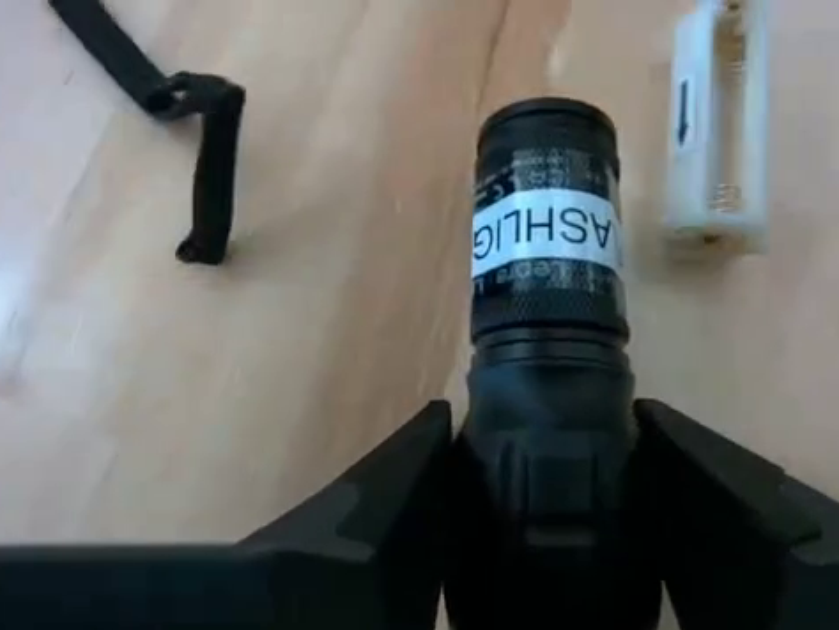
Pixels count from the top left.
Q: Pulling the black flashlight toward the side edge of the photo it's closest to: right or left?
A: right
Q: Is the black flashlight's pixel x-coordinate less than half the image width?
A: no
